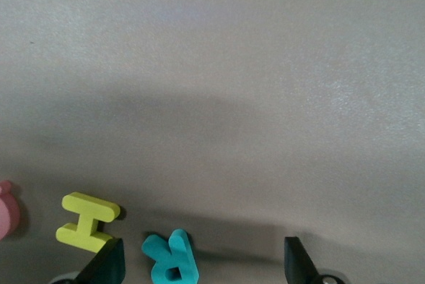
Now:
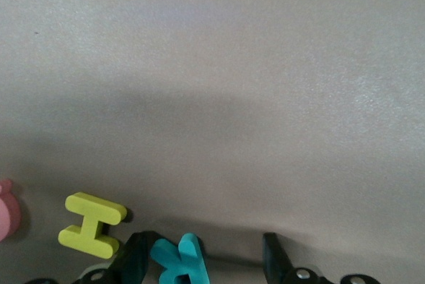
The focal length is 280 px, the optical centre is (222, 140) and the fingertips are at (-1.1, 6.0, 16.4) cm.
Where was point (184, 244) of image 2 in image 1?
[174, 239]
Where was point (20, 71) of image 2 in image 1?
[17, 79]
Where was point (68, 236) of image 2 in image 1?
[65, 233]
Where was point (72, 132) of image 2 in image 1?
[67, 136]
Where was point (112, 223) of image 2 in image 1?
[106, 221]
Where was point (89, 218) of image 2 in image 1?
[85, 216]
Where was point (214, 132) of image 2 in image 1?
[201, 134]
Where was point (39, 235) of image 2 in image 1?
[37, 233]
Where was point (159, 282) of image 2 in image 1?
[151, 274]
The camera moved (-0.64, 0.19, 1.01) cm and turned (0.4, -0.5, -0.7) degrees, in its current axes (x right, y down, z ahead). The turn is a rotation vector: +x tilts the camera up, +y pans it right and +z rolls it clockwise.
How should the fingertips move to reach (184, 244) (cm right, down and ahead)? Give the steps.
In image 1: (174, 239)
Lens distortion: small
Corrected for the turn = (174, 239) rotated by (-0.4, 0.5, 0.7) degrees = (175, 240)
Parallax in x = 175 - 184 = -9 px, too small to triangulate
Depth ~ 14.3 cm
Right of the camera = (x - centre x) * depth / focal length = (184 - 222) * 14.3 / 280 = -1.9 cm
Down from the camera = (y - centre y) * depth / focal length = (244 - 140) * 14.3 / 280 = 5.3 cm
Offset = (right, down, depth) - fingertips = (-1.9, 5.3, 14.3) - (-1.1, 6.0, 16.4) = (-0.8, -0.7, -2.1) cm
Between the fingers? yes
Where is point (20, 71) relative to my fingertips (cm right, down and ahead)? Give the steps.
In image 1: (17, 79)
Lens distortion: small
Corrected for the turn = (17, 79) rotated by (-0.4, 0.5, 0.7) degrees = (22, 79)
Parallax in y = 79 - 71 = 8 px, too small to triangulate
Depth ~ 14.9 cm
Right of the camera ~ -10.9 cm
Down from the camera ~ -3.7 cm
Offset = (right, down, depth) - fingertips = (-10.9, -3.7, 14.9) - (-1.1, 6.0, 16.4) = (-9.8, -9.7, -1.5) cm
Between the fingers? no
